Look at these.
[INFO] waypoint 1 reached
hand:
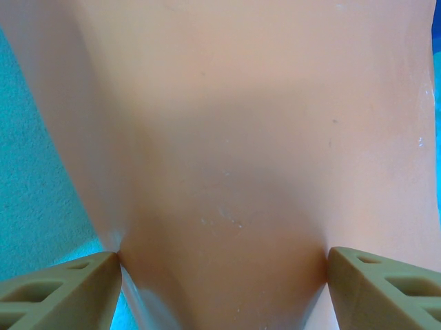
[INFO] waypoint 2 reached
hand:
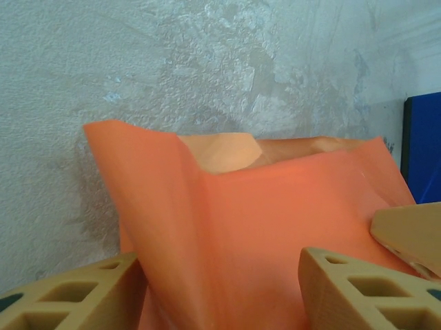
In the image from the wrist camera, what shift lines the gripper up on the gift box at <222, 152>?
Approximately 0.1 centimeters to the right and 1.6 centimeters up.
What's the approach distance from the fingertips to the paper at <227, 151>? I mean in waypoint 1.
Around 2.0 centimeters forward.
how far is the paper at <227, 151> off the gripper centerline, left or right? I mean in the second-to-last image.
It comes to 0.3 centimeters to the right.
